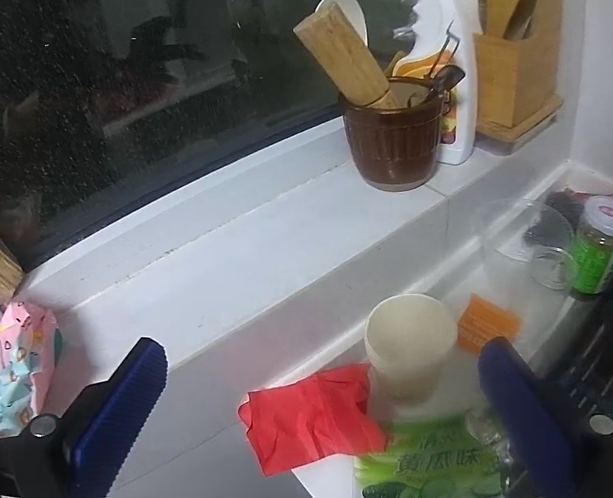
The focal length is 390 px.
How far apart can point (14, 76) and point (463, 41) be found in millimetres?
415

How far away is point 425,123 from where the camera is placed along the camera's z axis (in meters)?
0.321

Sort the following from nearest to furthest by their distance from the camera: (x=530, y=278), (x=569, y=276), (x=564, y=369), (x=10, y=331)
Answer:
1. (x=10, y=331)
2. (x=564, y=369)
3. (x=569, y=276)
4. (x=530, y=278)

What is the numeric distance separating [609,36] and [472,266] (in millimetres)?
398

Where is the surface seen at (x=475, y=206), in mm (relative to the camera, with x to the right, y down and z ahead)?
(189, -47, 403)

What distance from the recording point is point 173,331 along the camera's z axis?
0.292 metres

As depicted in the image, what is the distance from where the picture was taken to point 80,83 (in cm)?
27.6

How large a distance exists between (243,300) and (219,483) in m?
0.257

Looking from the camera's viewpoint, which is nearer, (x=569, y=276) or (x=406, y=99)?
(x=406, y=99)

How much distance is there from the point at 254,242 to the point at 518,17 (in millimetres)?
353

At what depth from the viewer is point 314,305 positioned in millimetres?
323

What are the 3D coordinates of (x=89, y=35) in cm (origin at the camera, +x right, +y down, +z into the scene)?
(-19.0, -18.2, 25.9)

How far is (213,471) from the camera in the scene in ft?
1.211

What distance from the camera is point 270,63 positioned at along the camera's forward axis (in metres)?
0.370

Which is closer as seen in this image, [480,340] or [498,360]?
[498,360]

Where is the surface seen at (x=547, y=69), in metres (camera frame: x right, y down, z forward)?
(0.295, -0.220, 0.372)

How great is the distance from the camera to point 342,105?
34.4 cm

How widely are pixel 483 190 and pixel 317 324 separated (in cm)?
23.8

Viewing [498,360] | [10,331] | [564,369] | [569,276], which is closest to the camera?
[498,360]

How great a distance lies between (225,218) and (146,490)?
0.300 meters

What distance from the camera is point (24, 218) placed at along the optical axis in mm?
296

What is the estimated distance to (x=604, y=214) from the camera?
0.313 meters

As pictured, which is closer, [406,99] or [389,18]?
[406,99]
